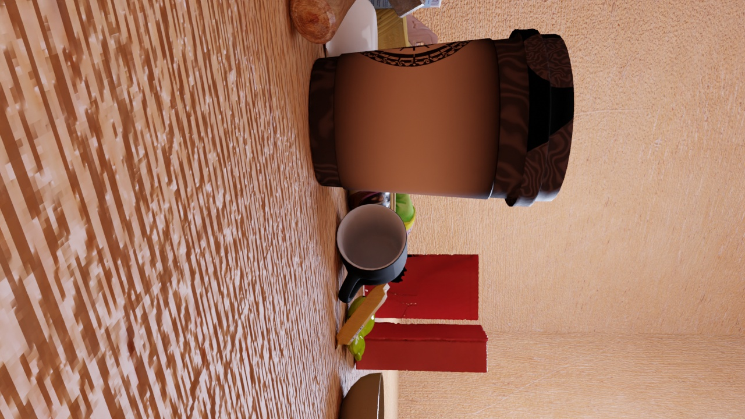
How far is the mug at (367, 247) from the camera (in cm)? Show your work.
Edges: (352, 209), (351, 300)
Real size ≈ 11.5 cm
Size in the image = √((352 − 351)² + (300 − 209)²) = 91 px
Focal length ≈ 530 px
Distance = focal length × real size ÷ size in the image = 530 × 11.5 ÷ 91 = 67.0 cm
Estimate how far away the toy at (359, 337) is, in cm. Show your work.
Edges: (360, 296), (359, 361)
Real size ≈ 9.0 cm
Size in the image = √((360 − 359)² + (361 − 296)²) = 65 px
Distance = focal length × real size ÷ size in the image = 530 × 9.0 ÷ 65 = 73.4 cm
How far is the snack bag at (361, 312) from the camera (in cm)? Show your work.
Edges: (387, 283), (337, 345)
Real size ≈ 9.7 cm
Size in the image = √((387 − 337)² + (345 − 283)²) = 80 px
Distance = focal length × real size ÷ size in the image = 530 × 9.7 ÷ 80 = 64.3 cm
